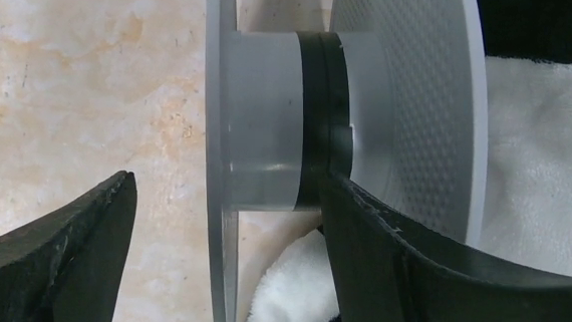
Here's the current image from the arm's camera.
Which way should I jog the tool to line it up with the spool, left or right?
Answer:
right
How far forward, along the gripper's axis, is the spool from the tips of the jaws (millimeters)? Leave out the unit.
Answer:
28
